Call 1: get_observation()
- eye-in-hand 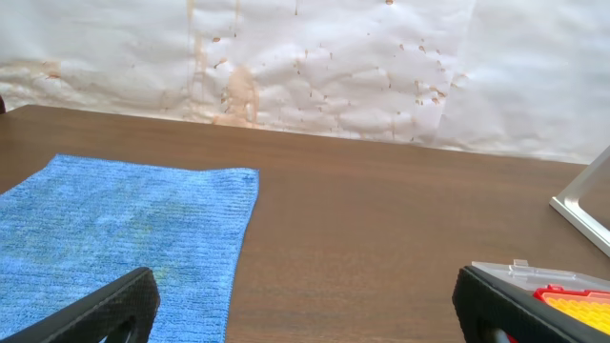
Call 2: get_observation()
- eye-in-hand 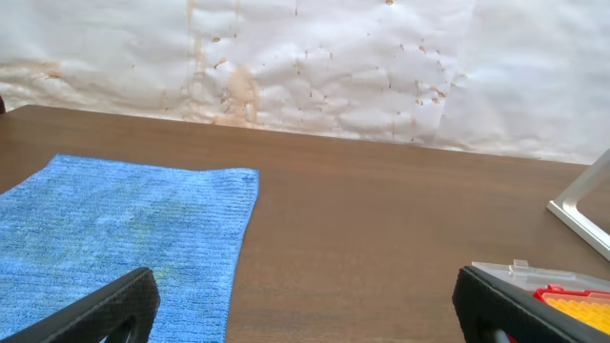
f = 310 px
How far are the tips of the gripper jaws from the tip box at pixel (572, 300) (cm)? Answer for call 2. 27.2
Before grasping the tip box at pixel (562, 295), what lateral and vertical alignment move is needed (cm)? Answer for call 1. right: 20.7 and down: 12.6
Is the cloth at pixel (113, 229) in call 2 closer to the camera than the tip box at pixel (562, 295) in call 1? No
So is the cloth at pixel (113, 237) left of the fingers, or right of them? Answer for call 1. left
